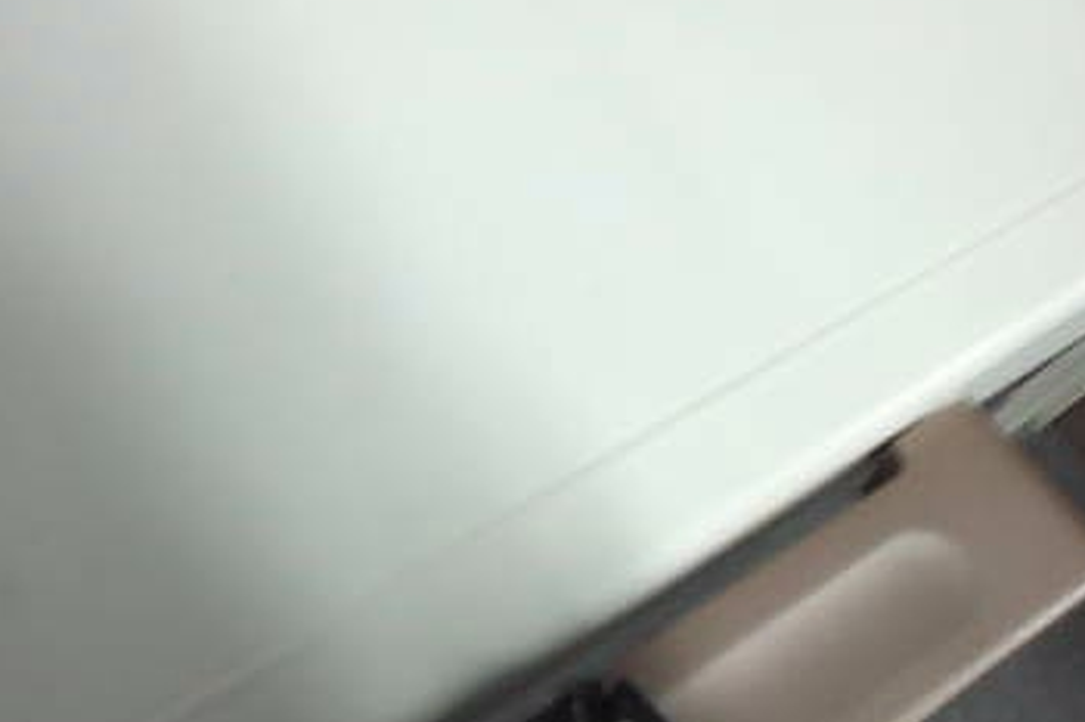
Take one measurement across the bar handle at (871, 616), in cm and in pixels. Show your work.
Real size ≈ 2.2 cm
Opposite edges: (810, 540), (942, 704)
Apparent size = sqrt((942 - 810)^2 + (704 - 540)^2) = 211 px
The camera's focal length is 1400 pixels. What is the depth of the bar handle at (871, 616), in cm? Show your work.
Distance from the camera = focal length * real size / apparent size = 1400 * 2.2 / 211 = 14.6 cm
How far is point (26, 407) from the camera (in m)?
0.133
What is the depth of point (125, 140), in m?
0.146
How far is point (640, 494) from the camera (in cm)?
14.2
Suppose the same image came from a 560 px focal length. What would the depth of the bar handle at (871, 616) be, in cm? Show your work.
Distance from the camera = focal length * real size / apparent size = 560 * 2.2 / 211 = 5.8 cm
